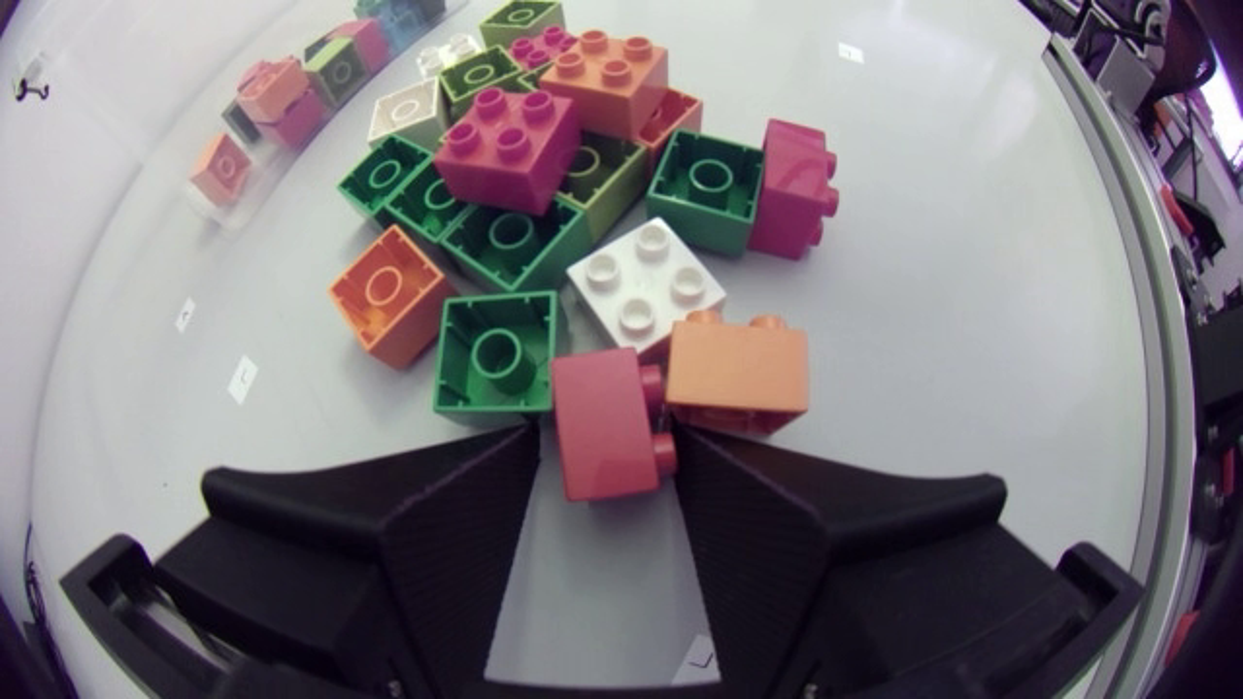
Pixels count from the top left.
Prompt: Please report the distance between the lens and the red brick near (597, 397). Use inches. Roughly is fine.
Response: 4 in.

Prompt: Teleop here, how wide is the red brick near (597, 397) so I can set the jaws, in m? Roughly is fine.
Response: 0.02 m.

